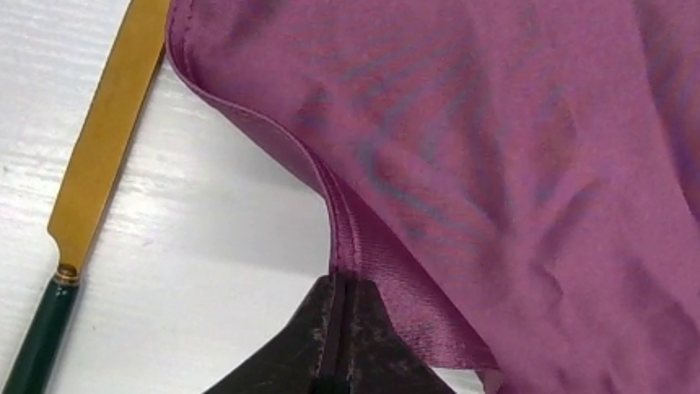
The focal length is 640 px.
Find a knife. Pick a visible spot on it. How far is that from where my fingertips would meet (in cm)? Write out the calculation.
Where the fingertips would meet: at (347, 290), depth ≈ 14.9 cm
Knife: at (109, 132), depth ≈ 20.0 cm
Ahead = object depth − fingertip depth = 20.0 − 14.9 = 5.1 cm
Right of the fingertips ≈ -7.7 cm
Down from the fingertips ≈ -4.4 cm
Straight-line distance = √(ahead² + right² + down²) = √(5.1² + (-7.7)² + (-4.4)²) = 10.2 cm
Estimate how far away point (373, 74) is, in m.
0.200
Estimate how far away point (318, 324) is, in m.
0.110
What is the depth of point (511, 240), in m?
0.221
